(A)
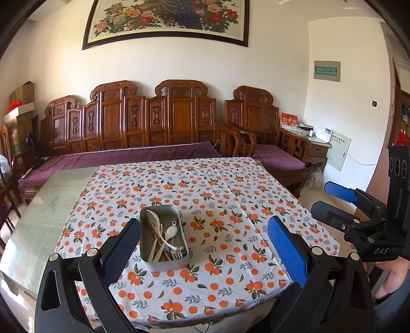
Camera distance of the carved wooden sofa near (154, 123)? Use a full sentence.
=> From the viewpoint of this photo, the carved wooden sofa near (154, 123) is 1.42 meters away.
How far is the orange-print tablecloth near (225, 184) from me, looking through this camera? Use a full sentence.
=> From the look of it, the orange-print tablecloth near (225, 184) is 0.74 meters from the camera.
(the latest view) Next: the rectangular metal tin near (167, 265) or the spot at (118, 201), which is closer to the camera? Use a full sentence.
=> Of the spot at (118, 201) and the rectangular metal tin near (167, 265), the one nearer the lens is the rectangular metal tin near (167, 265).
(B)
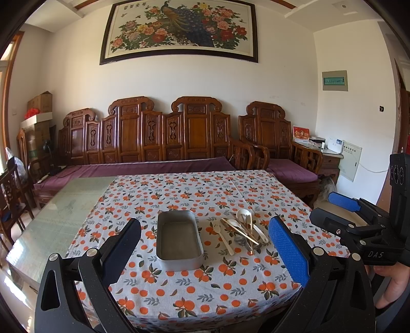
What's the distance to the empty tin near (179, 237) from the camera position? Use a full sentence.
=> The empty tin near (179, 237) is at a depth of 0.48 meters.
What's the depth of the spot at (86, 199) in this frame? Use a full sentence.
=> From the viewpoint of this photo, the spot at (86, 199) is 0.63 meters away.
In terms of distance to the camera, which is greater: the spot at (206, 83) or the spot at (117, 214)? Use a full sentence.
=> Comparing the spot at (206, 83) with the spot at (117, 214), the object at greater depth is the spot at (206, 83).
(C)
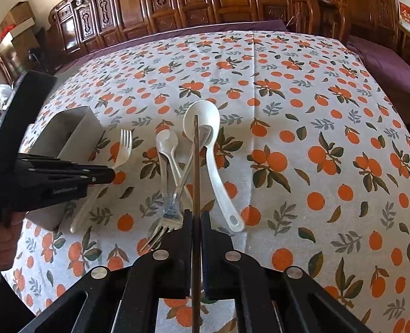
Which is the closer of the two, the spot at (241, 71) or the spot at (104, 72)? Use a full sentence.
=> Between the spot at (104, 72) and the spot at (241, 71), the nearer to the camera turns out to be the spot at (241, 71).
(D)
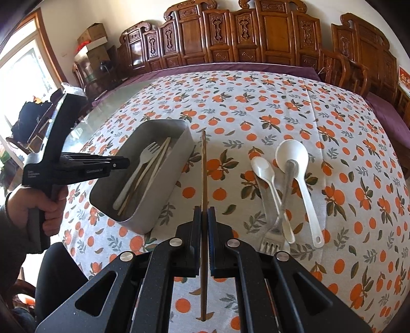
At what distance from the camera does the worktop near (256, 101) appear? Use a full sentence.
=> The worktop near (256, 101) is at a depth of 0.37 meters.
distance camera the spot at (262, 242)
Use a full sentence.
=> In this image, the depth of the spot at (262, 242) is roughly 0.18 meters.
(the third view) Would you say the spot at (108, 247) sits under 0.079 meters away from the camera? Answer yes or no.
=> no
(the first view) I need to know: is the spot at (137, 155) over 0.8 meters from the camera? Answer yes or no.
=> yes
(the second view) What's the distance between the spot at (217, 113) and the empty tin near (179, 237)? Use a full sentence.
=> The real-world distance between the spot at (217, 113) and the empty tin near (179, 237) is approximately 1.39 meters.
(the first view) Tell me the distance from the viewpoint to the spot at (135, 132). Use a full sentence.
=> The scene depth at the spot at (135, 132) is 1.40 meters.
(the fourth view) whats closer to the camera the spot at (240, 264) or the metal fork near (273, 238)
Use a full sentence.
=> When the spot at (240, 264) and the metal fork near (273, 238) are compared by distance to the camera, the closer is the spot at (240, 264).
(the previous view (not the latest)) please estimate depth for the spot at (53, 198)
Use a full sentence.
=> Along the camera's viewing axis, the spot at (53, 198) is 0.11 meters out.
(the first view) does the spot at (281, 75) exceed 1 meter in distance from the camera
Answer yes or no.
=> yes
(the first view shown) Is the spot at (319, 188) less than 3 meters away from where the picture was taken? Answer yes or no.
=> yes
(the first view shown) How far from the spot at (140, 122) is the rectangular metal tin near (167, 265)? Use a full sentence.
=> The estimated distance from the spot at (140, 122) to the rectangular metal tin near (167, 265) is 1.38 meters.
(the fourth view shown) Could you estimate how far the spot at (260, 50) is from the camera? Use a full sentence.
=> The spot at (260, 50) sits 0.87 meters from the camera.
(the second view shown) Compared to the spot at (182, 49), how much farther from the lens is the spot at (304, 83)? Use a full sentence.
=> How much farther the spot at (304, 83) is than the spot at (182, 49) from the camera: 0.29 meters.
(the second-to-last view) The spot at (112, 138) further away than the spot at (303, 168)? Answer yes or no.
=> yes
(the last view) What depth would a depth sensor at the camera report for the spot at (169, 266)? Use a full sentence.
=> The distance from the camera to the spot at (169, 266) is 0.06 meters.
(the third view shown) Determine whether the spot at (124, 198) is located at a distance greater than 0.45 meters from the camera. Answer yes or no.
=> no
